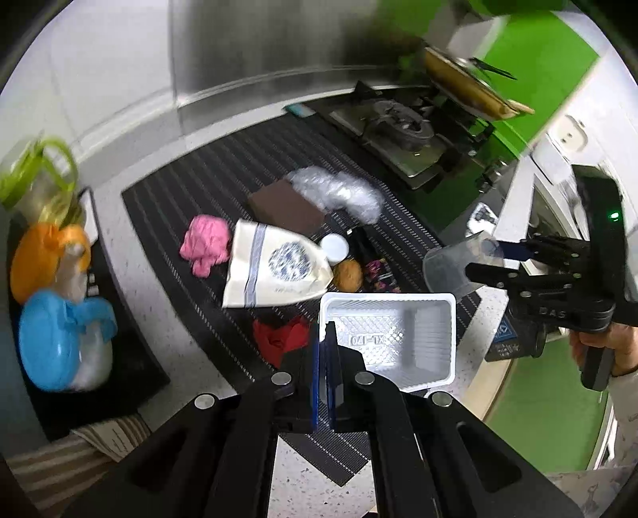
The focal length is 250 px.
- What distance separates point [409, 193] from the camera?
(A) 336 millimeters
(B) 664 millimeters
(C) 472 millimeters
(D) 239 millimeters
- A
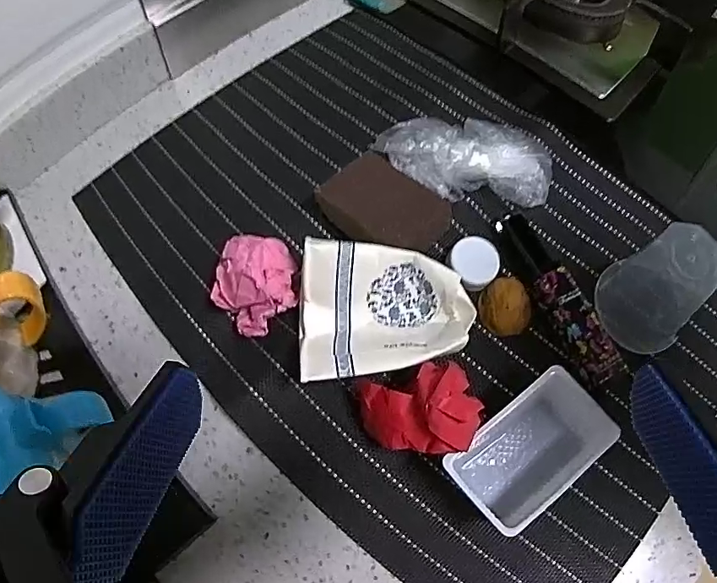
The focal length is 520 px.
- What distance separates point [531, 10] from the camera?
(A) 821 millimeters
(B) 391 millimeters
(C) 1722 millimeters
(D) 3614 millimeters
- B
